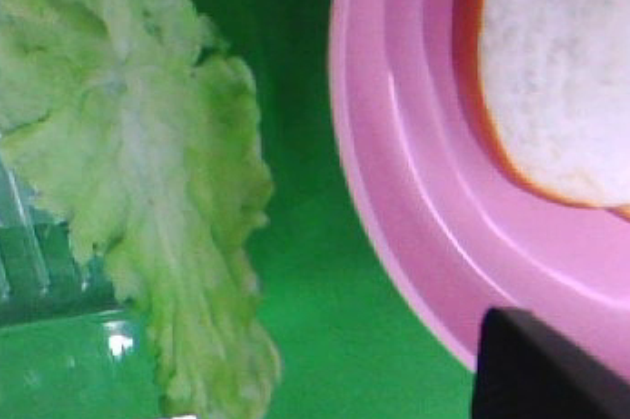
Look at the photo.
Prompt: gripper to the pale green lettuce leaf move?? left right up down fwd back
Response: 3.5cm left, 1.2cm up and 9.7cm forward.

